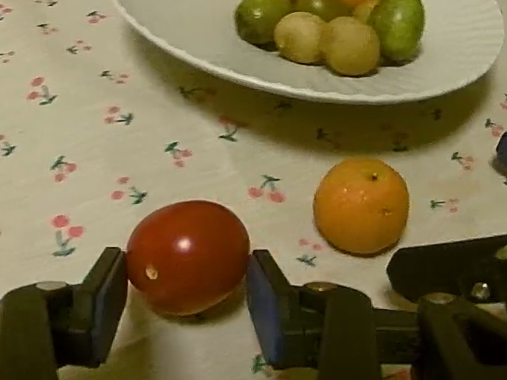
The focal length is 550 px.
Suppose a light puff of air blows the red tomato at <188, 250> slightly toward the camera's right. Do the red tomato at <188, 250> and the orange fruit at <361, 201> end up further apart or closer together?
Answer: closer together
Tap the orange fruit at <361, 201> on its right side, camera view. Does the orange fruit at <361, 201> end up farther or closer, relative to the red tomato at <188, 250>?
Answer: closer
